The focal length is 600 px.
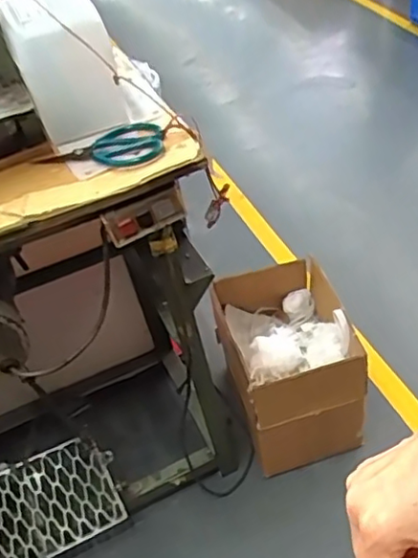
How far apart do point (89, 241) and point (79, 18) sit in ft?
1.934

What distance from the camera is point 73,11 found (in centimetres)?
84.9

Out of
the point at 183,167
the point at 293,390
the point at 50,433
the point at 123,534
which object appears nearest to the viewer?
the point at 183,167

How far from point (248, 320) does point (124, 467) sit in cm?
44.9

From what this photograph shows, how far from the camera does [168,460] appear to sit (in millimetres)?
1344

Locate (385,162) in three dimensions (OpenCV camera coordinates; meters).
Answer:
(0.718, -0.463, 2.435)

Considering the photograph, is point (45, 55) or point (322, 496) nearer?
point (45, 55)

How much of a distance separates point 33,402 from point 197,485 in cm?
48.5

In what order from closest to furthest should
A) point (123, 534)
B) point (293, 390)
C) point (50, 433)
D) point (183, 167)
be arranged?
point (183, 167), point (293, 390), point (123, 534), point (50, 433)

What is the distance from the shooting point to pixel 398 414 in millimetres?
1330

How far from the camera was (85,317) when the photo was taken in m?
1.505

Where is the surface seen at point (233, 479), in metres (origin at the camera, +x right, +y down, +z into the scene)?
(0.057, 0.473, 1.366)

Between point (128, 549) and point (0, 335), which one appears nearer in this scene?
point (0, 335)

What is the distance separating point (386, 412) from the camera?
1.372 meters

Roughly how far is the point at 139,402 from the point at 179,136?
91.4 centimetres

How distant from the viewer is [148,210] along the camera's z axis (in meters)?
0.844

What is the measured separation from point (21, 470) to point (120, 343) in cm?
38.3

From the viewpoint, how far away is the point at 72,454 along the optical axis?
131.5 centimetres

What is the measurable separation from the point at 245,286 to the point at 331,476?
0.500 metres

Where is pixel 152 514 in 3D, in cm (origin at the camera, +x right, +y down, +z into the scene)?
(-12.8, 53.6, 133.4)

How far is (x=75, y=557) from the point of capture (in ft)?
4.276

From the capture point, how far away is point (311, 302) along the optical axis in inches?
58.59

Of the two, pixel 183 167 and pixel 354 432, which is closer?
pixel 183 167
